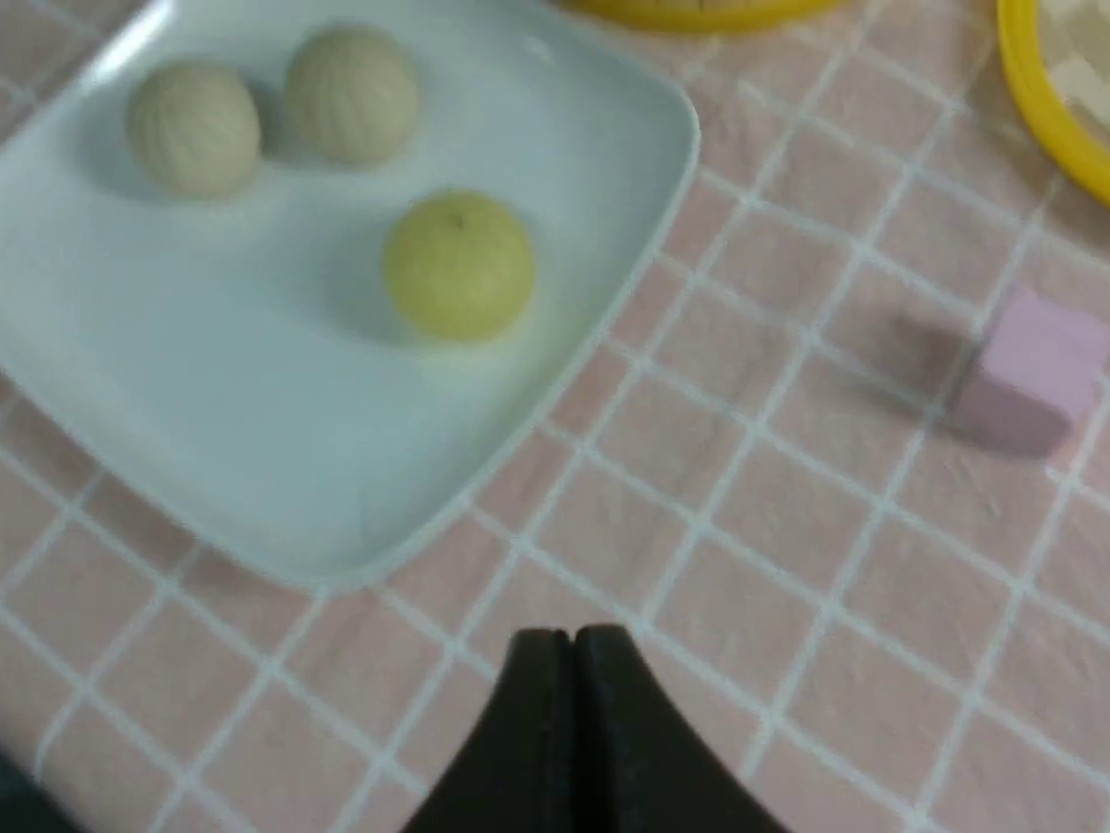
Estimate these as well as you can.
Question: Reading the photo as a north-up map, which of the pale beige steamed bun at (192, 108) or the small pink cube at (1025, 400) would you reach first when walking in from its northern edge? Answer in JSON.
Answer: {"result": "the pale beige steamed bun"}

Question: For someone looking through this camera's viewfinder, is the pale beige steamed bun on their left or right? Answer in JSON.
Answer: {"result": "left"}

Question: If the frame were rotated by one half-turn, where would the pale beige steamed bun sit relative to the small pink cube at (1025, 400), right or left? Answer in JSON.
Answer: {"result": "right"}

